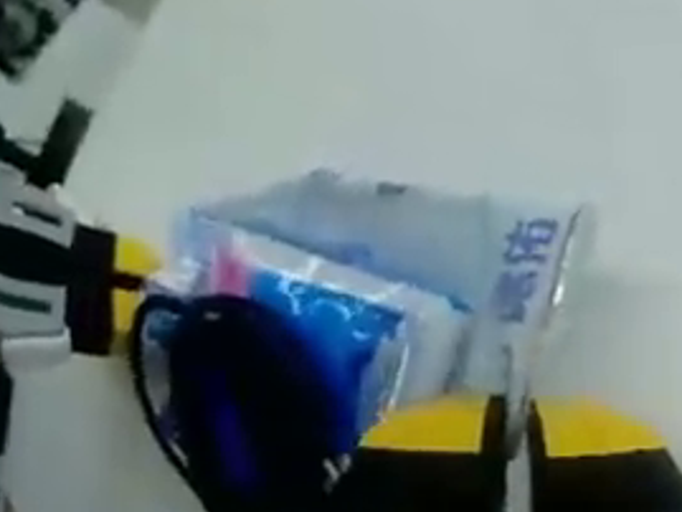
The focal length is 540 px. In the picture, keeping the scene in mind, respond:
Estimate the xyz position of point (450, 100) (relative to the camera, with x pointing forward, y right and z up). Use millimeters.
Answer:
(206, 43, 62)

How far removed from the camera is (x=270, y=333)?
0.160 m

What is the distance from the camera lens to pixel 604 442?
8.6cm

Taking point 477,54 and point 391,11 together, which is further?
point 391,11

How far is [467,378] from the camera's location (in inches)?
5.04

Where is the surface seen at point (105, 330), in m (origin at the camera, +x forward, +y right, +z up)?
(0.212, -0.101, -0.034)

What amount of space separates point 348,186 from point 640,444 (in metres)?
0.131

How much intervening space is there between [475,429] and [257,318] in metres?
0.085

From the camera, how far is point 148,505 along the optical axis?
262 millimetres

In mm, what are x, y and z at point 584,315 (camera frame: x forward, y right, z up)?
(139, 66, -18)

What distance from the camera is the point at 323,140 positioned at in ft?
0.842

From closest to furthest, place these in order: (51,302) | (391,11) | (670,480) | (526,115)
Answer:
(670,480) → (526,115) → (51,302) → (391,11)

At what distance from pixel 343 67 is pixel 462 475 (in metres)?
0.230

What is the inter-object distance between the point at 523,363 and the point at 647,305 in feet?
0.139

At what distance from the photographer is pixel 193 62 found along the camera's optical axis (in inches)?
17.53

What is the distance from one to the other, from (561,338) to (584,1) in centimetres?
13.2

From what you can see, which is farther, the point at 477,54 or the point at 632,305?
the point at 477,54

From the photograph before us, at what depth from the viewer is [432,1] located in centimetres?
24.2

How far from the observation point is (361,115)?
24.3cm

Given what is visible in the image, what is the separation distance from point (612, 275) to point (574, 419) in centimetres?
5.8

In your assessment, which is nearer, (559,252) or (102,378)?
(559,252)

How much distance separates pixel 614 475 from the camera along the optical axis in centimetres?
7.6

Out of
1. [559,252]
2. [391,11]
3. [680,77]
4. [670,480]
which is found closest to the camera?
[670,480]
